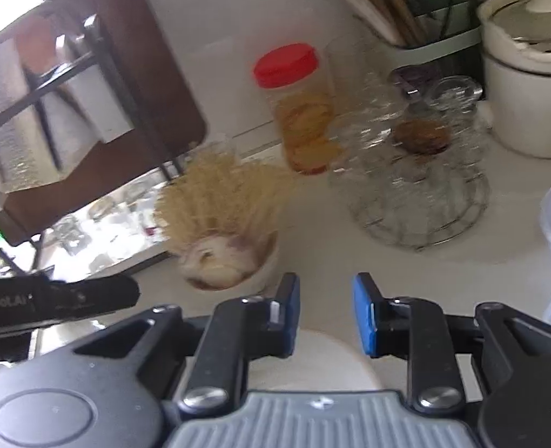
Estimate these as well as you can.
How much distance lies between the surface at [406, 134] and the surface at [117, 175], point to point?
397 mm
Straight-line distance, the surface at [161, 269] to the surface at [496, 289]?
425 mm
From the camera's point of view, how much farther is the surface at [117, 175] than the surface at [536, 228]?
164 mm
